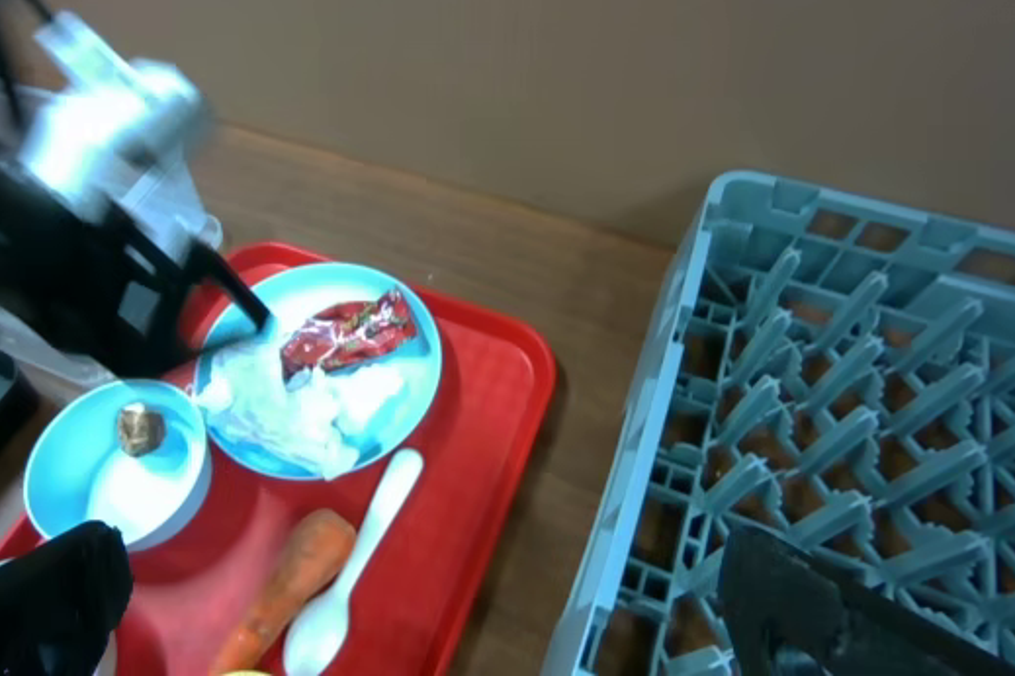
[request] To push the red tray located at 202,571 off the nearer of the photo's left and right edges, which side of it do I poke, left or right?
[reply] Right
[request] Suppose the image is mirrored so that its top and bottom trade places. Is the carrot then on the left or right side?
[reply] Left
